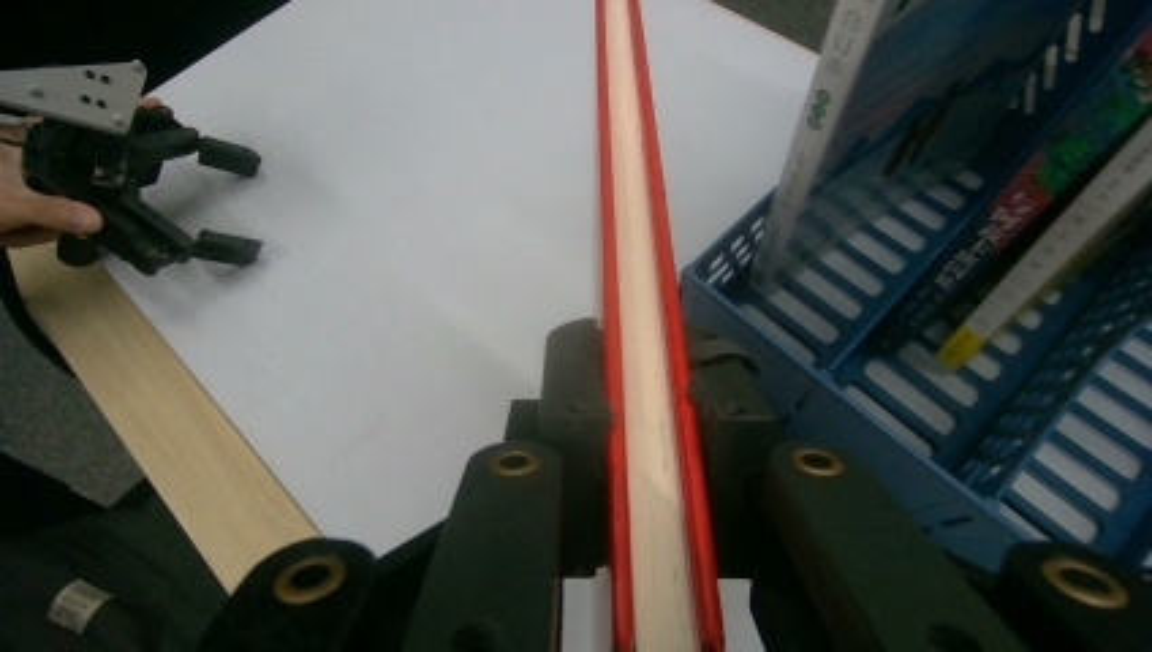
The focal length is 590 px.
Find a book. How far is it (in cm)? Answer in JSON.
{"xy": [1115, 104], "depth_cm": 18.6}
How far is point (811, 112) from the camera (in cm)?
25.6
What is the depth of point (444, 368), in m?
0.384
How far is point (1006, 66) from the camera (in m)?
0.327
